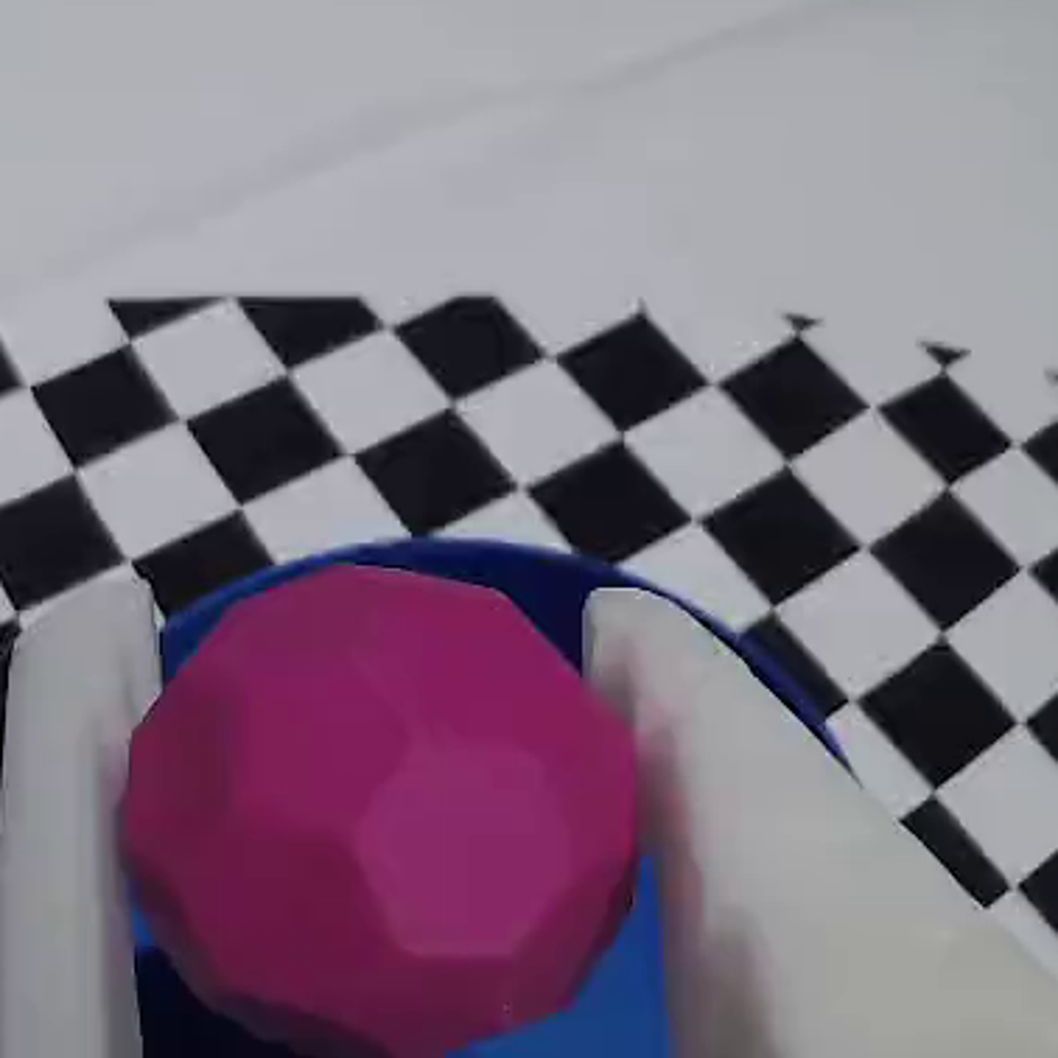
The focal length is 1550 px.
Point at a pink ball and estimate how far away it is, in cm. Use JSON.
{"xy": [379, 804], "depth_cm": 8.3}
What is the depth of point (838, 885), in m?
0.078
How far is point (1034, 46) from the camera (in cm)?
33.1
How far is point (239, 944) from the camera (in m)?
0.084
